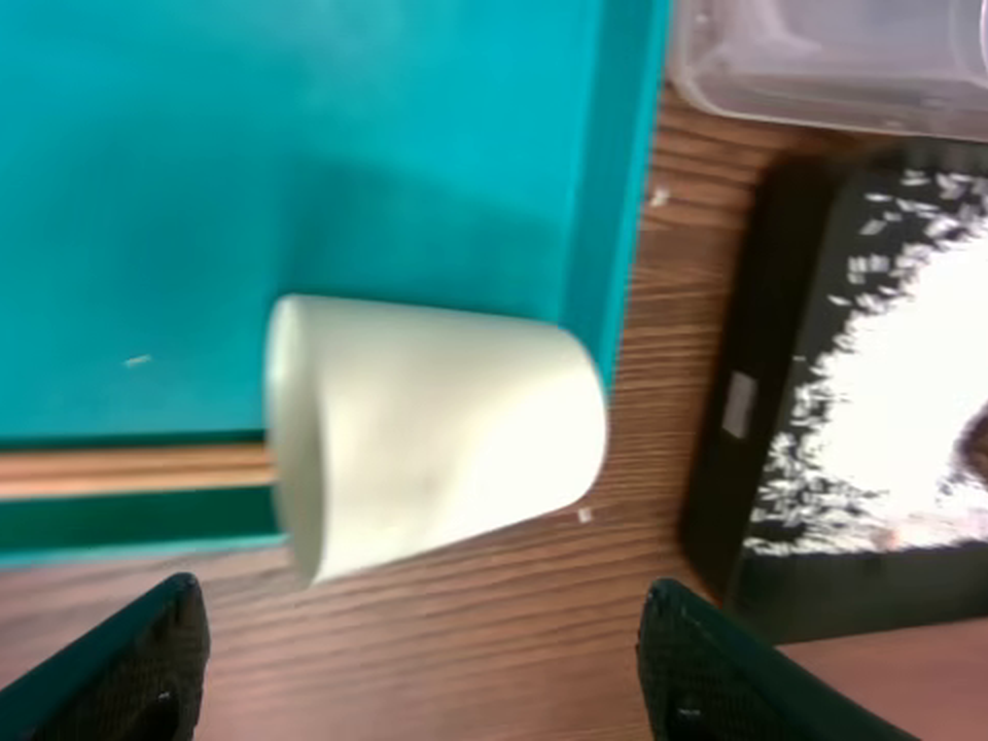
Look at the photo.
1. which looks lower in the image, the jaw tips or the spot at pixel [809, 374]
the jaw tips
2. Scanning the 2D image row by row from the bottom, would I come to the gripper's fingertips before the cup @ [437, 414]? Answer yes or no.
yes
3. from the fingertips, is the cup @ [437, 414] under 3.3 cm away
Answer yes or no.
no
